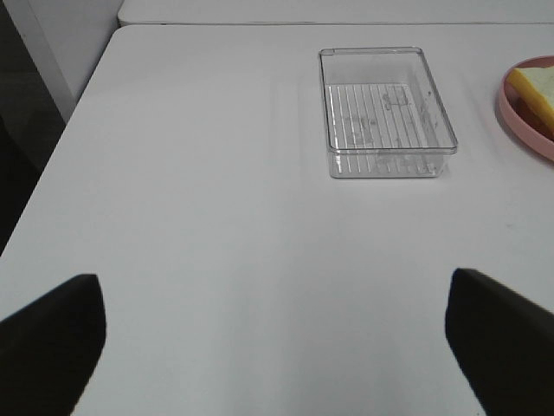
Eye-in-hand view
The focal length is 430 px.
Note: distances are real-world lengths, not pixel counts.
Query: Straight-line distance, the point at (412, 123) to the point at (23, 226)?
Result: 0.454 m
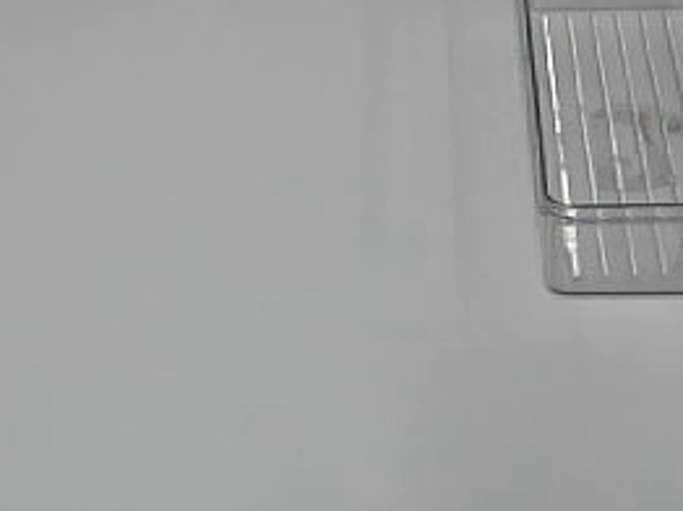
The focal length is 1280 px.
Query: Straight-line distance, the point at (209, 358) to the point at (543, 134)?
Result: 0.169 m
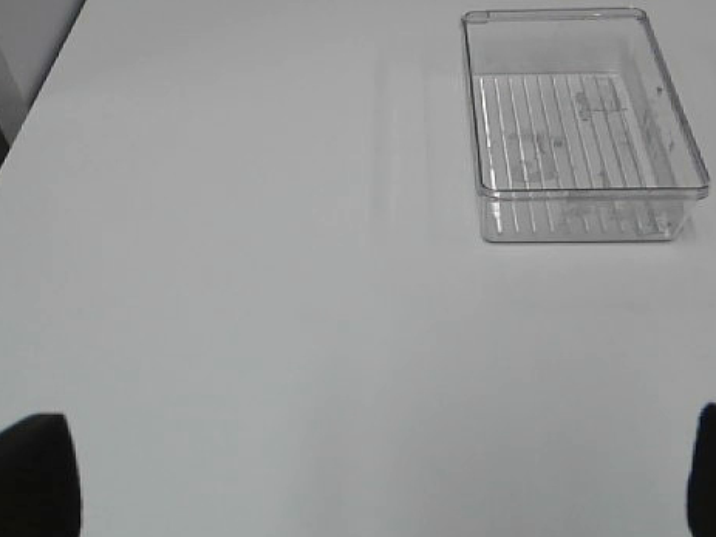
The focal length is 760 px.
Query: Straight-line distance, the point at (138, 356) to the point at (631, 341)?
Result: 0.274 m
